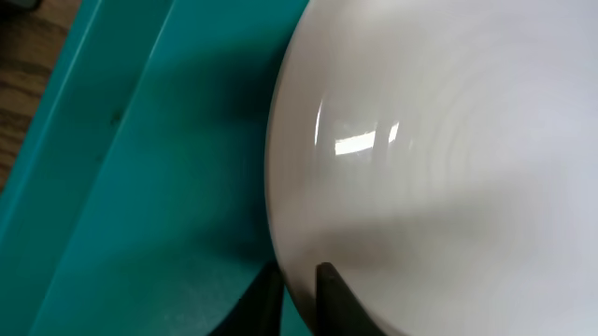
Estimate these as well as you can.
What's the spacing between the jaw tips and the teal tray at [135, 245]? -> Looks like 2.3 in.
